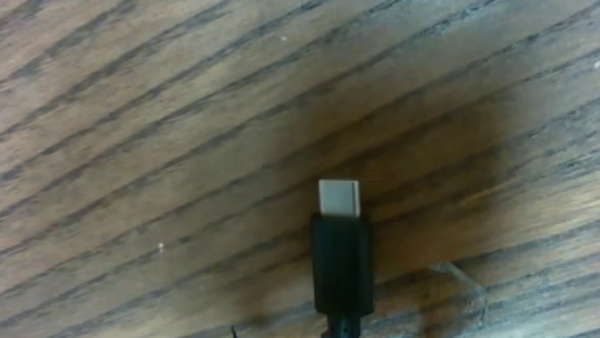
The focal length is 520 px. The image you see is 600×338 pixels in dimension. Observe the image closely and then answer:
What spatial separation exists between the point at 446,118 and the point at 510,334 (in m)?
0.047

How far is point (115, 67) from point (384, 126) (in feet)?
0.177

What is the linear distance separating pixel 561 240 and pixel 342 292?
45 millimetres

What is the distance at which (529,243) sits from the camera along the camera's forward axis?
97mm

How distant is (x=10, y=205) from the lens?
4.56 inches

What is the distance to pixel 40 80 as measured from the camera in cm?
11.0

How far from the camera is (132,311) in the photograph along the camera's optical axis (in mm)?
115

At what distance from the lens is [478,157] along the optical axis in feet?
0.317

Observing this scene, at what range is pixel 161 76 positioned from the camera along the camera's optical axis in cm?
10.5

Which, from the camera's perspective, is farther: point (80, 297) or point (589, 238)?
point (80, 297)

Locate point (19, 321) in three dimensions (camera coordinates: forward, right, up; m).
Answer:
(0.121, -0.062, -0.034)

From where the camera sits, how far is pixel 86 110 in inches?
4.29

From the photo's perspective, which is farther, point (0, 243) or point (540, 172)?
point (0, 243)

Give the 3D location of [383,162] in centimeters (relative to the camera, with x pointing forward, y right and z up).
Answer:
(10.0, 1.7, 0.1)

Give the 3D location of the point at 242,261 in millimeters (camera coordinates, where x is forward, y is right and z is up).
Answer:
(109, -12, -19)

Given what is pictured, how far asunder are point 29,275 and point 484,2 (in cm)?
11.0

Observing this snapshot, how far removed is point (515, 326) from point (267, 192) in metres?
0.058

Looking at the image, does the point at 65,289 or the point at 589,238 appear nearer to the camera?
the point at 589,238

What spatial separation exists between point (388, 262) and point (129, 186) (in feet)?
0.182

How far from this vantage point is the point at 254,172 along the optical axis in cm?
10.5

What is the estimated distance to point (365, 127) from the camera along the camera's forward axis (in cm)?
9.9
